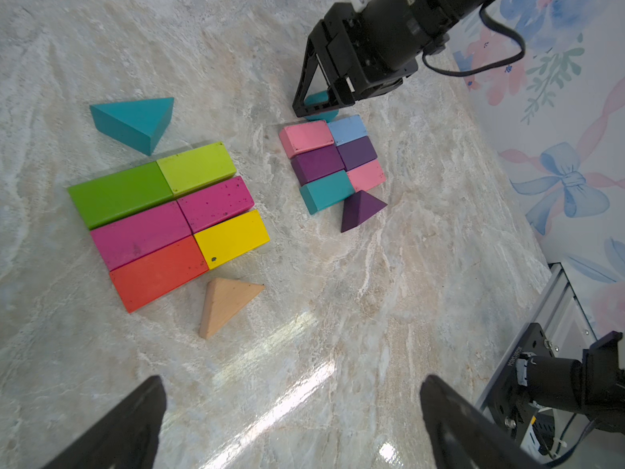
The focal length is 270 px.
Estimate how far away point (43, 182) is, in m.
0.187
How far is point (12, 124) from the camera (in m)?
0.186
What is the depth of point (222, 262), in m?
0.218
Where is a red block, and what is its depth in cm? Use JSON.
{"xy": [150, 276], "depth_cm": 19.2}
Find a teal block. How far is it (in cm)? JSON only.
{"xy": [134, 122], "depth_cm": 19.7}
